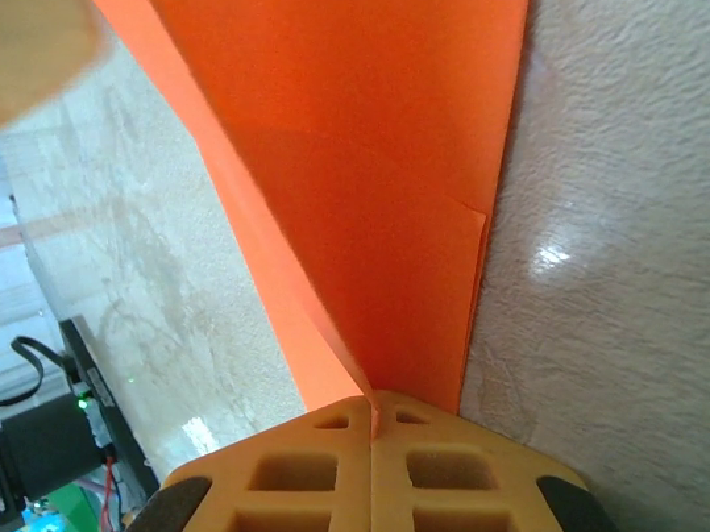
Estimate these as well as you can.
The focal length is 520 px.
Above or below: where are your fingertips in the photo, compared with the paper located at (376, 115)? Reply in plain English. In the photo, the fingertips are below the paper located at (376, 115).
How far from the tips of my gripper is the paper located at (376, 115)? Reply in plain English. Approximately 5.7 centimetres.
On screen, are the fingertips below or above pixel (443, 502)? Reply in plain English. In the picture, the fingertips are above pixel (443, 502).
